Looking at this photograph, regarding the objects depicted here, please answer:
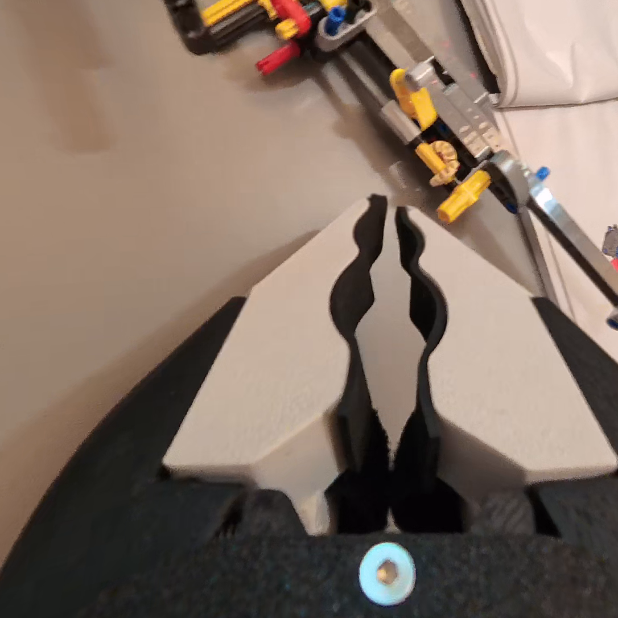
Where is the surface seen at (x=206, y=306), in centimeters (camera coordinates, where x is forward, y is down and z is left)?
(15.1, -0.2, 3.0)

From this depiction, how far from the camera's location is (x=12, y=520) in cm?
13.4

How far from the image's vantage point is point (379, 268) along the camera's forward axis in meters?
0.17

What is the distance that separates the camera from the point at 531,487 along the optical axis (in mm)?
61

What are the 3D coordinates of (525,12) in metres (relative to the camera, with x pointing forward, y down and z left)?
(0.192, -0.144, -0.105)

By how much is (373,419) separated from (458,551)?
111mm

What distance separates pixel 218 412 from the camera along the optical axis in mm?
78

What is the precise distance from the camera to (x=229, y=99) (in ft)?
0.52

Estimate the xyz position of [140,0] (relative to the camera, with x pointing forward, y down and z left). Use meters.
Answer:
(0.151, -0.100, 0.053)

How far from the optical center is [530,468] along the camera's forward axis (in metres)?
0.06

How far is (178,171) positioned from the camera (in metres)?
0.15

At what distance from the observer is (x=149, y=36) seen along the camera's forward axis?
151mm

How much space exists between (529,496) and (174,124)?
14.3 cm

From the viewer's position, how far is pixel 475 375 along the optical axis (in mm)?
76
